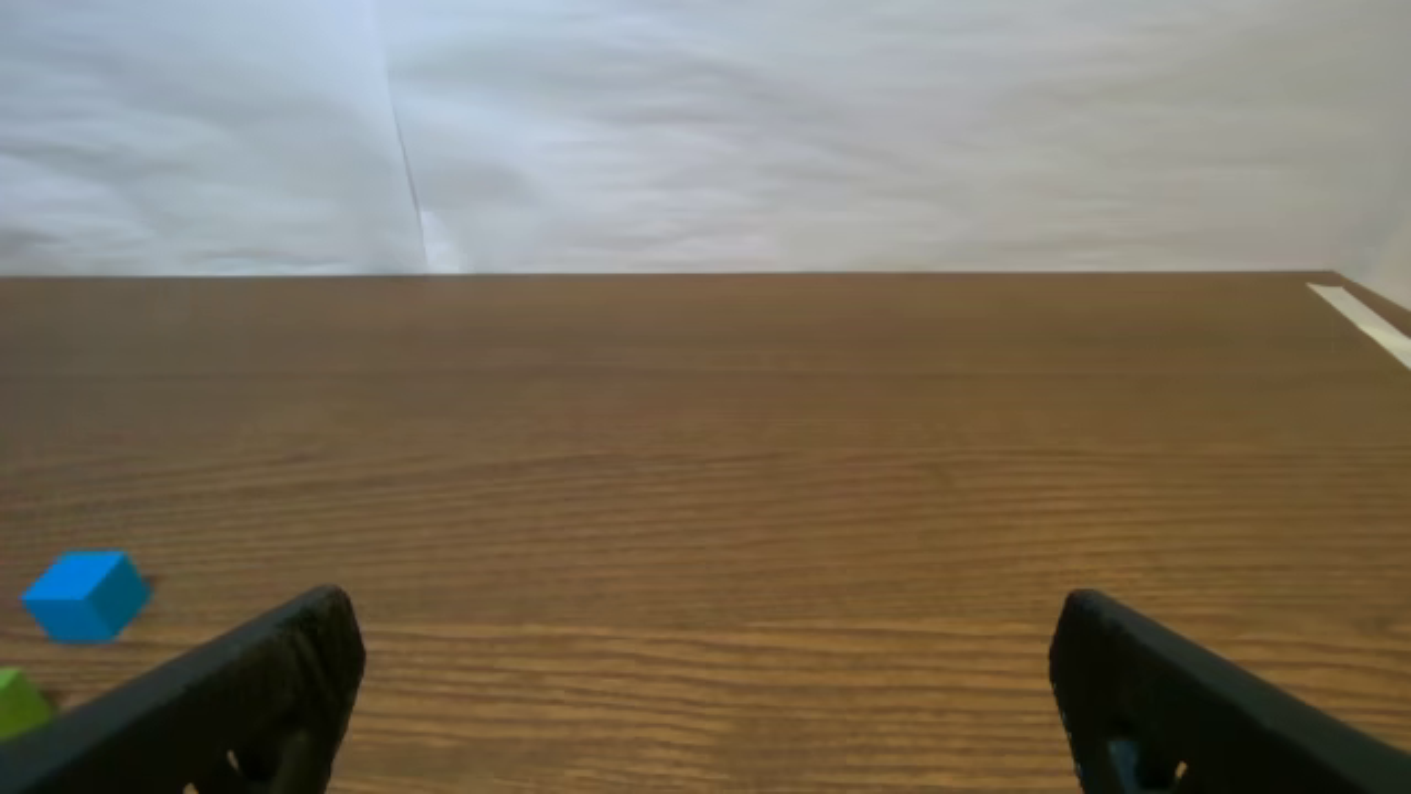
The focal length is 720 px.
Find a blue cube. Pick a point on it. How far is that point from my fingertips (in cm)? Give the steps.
Where the fingertips would meet: pixel (704, 626), depth ~ 9.9 cm
Blue cube: pixel (84, 598), depth ~ 29.4 cm
Forward = object depth - fingertip depth = 29.4 - 9.9 = 19.5 cm
Right of the fingertips ~ -25.4 cm
Down from the fingertips ~ 4.9 cm
Total distance = sqrt(forward**2 + right**2 + down**2) = sqrt(19.5**2 + (-25.4)**2 + 4.9**2) = 32.4 cm
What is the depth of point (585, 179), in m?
0.589
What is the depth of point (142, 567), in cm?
34.2
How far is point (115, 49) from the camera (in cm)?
53.5
